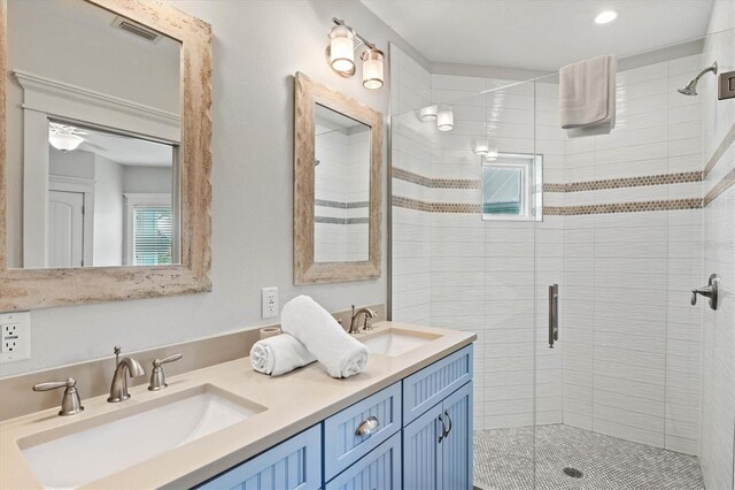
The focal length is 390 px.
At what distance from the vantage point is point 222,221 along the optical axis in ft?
4.51

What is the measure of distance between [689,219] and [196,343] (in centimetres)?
240

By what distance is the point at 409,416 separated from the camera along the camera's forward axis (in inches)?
53.4

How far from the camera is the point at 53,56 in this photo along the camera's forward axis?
1005mm

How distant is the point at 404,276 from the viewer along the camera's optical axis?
2361 millimetres

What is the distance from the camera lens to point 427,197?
2.48 meters

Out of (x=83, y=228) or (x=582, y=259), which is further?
(x=582, y=259)

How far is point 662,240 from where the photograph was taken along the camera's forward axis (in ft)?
6.87

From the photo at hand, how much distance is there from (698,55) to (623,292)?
1.27m

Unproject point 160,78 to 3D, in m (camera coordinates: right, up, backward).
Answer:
(-0.65, 0.52, -1.21)

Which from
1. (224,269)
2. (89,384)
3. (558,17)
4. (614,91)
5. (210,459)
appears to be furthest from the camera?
(558,17)

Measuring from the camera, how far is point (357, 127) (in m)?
2.06

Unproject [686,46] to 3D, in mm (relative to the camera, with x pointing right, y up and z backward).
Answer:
(1622, 1008, -1971)

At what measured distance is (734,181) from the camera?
1.51 meters

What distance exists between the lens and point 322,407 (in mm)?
978

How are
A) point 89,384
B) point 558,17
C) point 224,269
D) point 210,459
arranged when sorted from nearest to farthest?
1. point 210,459
2. point 89,384
3. point 224,269
4. point 558,17

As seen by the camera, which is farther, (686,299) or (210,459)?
(686,299)

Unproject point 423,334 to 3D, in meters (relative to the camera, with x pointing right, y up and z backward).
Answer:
(0.27, -0.43, -1.88)

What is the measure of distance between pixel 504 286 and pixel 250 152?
1702 millimetres

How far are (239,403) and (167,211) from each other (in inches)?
24.8

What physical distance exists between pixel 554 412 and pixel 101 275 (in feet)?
8.11

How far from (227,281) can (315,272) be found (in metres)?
0.45

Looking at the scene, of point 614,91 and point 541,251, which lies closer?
point 614,91
